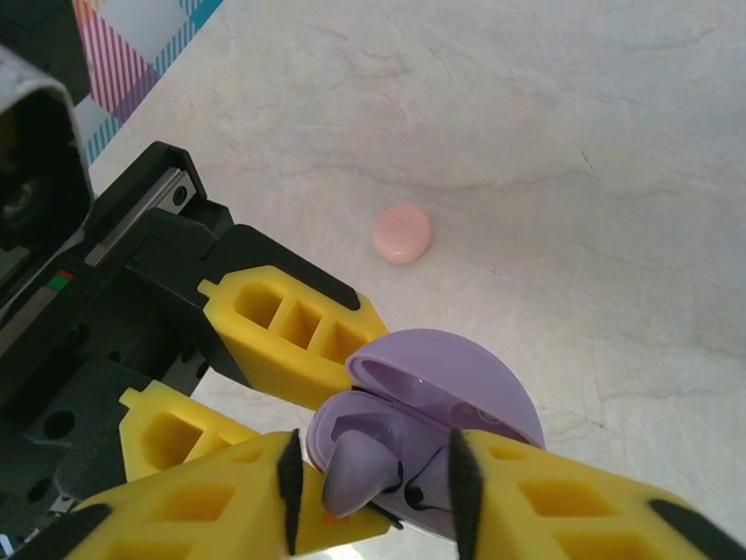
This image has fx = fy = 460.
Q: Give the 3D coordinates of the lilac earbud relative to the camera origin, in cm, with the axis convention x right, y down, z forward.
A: -0.2, 3.6, 9.5
